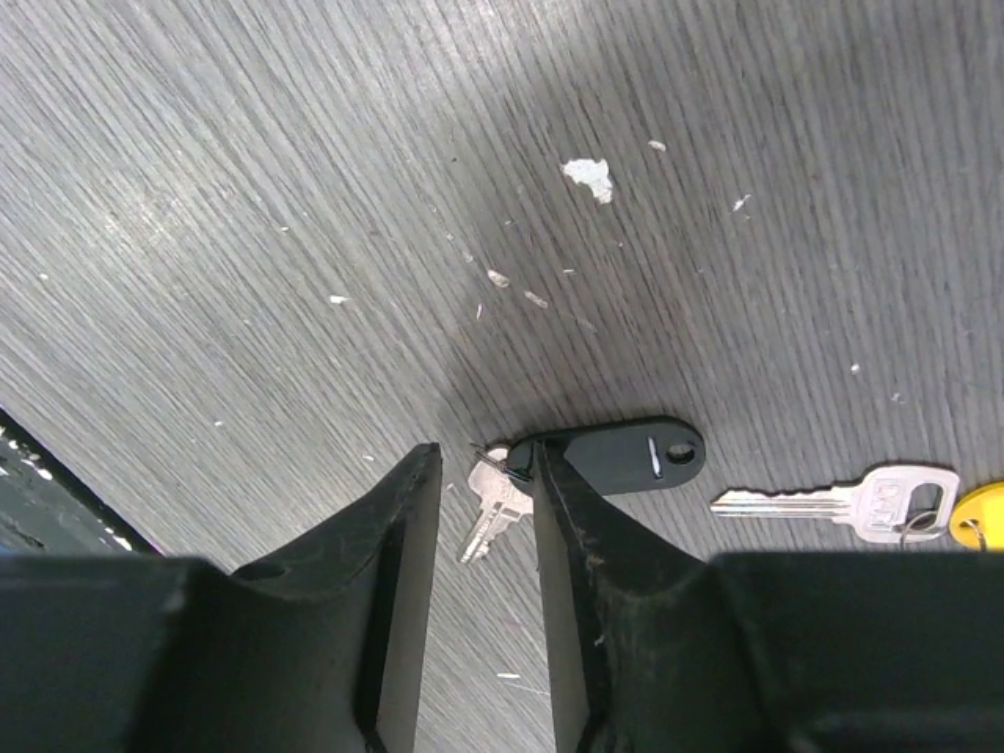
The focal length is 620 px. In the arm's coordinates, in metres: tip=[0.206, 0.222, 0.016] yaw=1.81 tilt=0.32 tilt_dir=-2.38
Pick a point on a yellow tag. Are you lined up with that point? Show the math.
Yellow tag: at (981, 505)
Spot straight below the gripper: (490, 435)
Gap right in the image ≈ 0.114 m
Gap up in the image ≈ -0.002 m
Image right, in the arm's axes = (cos(yaw), sin(yaw)) = (cos(1.81), sin(1.81)) = (-0.237, 0.972)
Image up, in the arm's axes = (-sin(yaw), cos(yaw)) = (-0.972, -0.237)
Move = gap right × image right + gap up × image up = 0.114 × (-0.237, 0.972) + (-0.002) × (-0.972, -0.237) = (-0.025, 0.111) m
Goal = tip + move = (0.206, 0.222) + (-0.025, 0.111) = (0.181, 0.333) m
Distance to move = √((-0.025)² + 0.111²) = 0.114 m
Lined up (within 0.02 m)? 0.114 ≥ 0.02, so no
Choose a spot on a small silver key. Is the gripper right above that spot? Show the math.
Small silver key: at (873, 505)
Spot straight below the gripper: (490, 435)
Gap right in the image ≈ 0.093 m
Gap up in the image ≈ -0.007 m
Image right, in the arm's axes = (cos(yaw), sin(yaw)) = (cos(1.81), sin(1.81)) = (-0.237, 0.972)
Image up, in the arm's axes = (-sin(yaw), cos(yaw)) = (-0.972, -0.237)
Move = gap right × image right + gap up × image up = 0.093 × (-0.237, 0.972) + (-0.007) × (-0.972, -0.237) = (-0.015, 0.092) m
Goal = tip + move = (0.206, 0.222) + (-0.015, 0.092) = (0.191, 0.314) m
Distance to move = √((-0.015)² + 0.092²) = 0.093 m
Lined up (within 0.02 m)? 0.093 ≥ 0.02, so no
